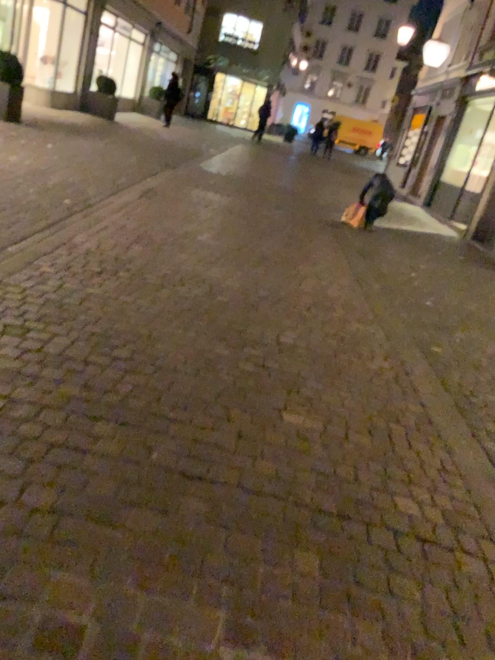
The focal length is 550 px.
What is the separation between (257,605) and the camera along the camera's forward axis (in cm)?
156

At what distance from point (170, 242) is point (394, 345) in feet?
7.17

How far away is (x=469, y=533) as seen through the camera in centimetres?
219

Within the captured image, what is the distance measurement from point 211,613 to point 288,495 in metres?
0.64

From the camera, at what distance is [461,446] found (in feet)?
9.57

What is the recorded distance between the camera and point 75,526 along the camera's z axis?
1644 mm

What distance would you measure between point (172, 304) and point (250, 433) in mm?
1425

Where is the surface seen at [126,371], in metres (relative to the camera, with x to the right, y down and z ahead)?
(-0.57, 0.23, 2.61)

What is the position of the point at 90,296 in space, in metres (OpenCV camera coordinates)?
(-0.95, -0.16, 3.37)

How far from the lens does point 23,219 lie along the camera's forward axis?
182 inches

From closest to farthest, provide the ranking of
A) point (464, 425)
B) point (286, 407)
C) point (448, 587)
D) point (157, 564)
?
1. point (157, 564)
2. point (448, 587)
3. point (286, 407)
4. point (464, 425)

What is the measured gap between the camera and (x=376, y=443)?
2.65 m

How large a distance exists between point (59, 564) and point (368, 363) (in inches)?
98.6

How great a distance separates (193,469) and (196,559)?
43 centimetres

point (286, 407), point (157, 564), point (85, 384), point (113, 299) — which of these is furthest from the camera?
point (113, 299)

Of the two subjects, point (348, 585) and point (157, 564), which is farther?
point (348, 585)

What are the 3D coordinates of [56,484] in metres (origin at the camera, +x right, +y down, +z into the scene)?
(-0.62, 0.53, 1.79)

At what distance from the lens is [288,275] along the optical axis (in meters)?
4.92

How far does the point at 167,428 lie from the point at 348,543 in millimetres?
830

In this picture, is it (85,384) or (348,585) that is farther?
(85,384)

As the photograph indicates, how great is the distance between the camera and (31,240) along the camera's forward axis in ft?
13.7

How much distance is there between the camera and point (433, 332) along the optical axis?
462 cm
